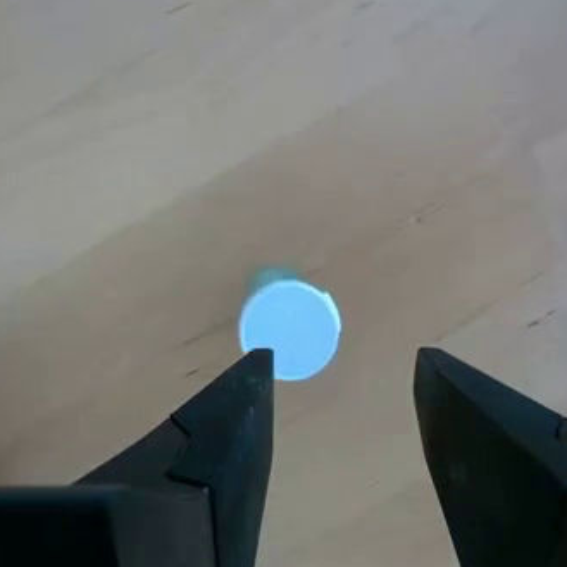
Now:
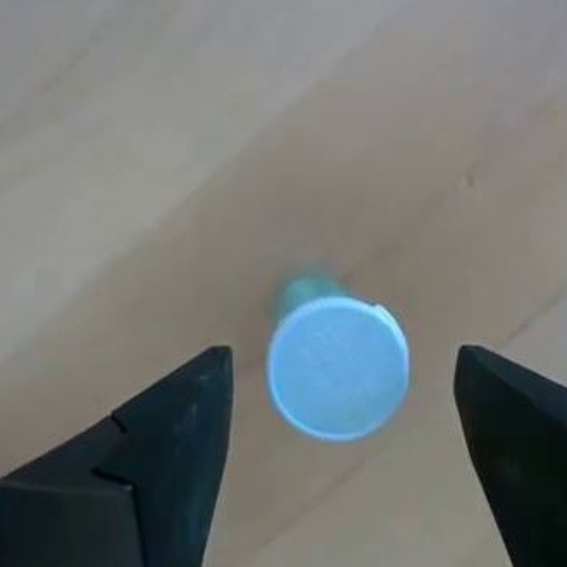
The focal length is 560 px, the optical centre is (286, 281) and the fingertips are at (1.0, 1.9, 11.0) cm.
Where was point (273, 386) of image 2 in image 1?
[242, 341]
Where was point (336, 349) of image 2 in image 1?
[291, 318]
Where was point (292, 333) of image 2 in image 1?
[259, 303]
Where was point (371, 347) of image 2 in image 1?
[315, 320]
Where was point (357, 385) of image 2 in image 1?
[300, 345]
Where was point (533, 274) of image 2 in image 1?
[452, 299]
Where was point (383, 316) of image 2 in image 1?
[328, 300]
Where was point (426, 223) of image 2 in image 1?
[378, 243]
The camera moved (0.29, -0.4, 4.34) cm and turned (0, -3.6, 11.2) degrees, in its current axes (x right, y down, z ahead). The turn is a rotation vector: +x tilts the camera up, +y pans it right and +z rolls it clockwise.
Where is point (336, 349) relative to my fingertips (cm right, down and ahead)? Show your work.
In image 1: (291, 318)
Lens distortion: small
With the camera's turn undone = (291, 318) rotated by (0, 3.6, -11.2) degrees = (333, 313)
Disparity in y = 313 - 349 = -36 px
Pixels from centre = 313 - 281 = 32 px
Depth = (focal length * move down - pixels from centre * move ahead) / disparity = (560 * (-0.4) - 32 * 4.34) / (-36) = (-224 - 138.88) / (-36) = -362.88 / (-36) = 10.1 cm
Right of the camera = (x - centre x) * depth / focal length = (336 - 286) * 10.1 / 560 = 0.9 cm
Down from the camera = (y - centre y) * depth / focal length = (349 - 281) * 10.1 / 560 = 1.2 cm
Offset = (right, down, depth) - fingertips = (0.9, 1.2, 10.1) - (1.0, 1.9, 11.0) = (-0.1, -0.7, -0.9) cm
Between the fingers? yes
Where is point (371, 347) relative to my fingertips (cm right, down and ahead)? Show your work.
In image 1: (315, 320)
Lens distortion: small
With the camera's turn undone = (315, 320) rotated by (0, 3.6, -11.2) degrees = (357, 310)
Disparity in y = 310 - 347 = -37 px
Pixels from centre = 310 - 281 = 29 px
Depth = (focal length * move down - pixels from centre * move ahead) / disparity = (560 * (-0.4) - 29 * 4.34) / (-37) = (-224 - 125.86) / (-37) = -349.86 / (-37) = 9.5 cm
Right of the camera = (x - centre x) * depth / focal length = (371 - 286) * 9.5 / 560 = 1.4 cm
Down from the camera = (y - centre y) * depth / focal length = (347 - 281) * 9.5 / 560 = 1.1 cm
Offset = (right, down, depth) - fingertips = (1.4, 1.1, 9.5) - (1.0, 1.9, 11.0) = (0.4, -0.8, -1.5) cm
Between the fingers? maybe
